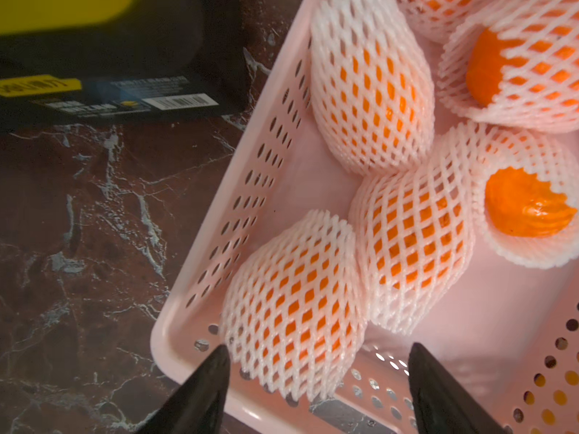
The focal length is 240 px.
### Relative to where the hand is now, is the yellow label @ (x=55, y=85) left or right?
Left, judging by the image.

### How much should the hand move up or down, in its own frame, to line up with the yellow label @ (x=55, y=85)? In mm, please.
Move 88 millimeters up.

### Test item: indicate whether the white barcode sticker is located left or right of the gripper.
Left.

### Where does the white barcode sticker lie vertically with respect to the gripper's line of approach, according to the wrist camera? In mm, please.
Just 80 millimeters up.

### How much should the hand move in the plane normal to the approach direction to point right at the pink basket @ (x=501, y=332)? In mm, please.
It's 149 millimeters right and 79 millimeters down.

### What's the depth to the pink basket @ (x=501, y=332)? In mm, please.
It's about 197 millimeters away.

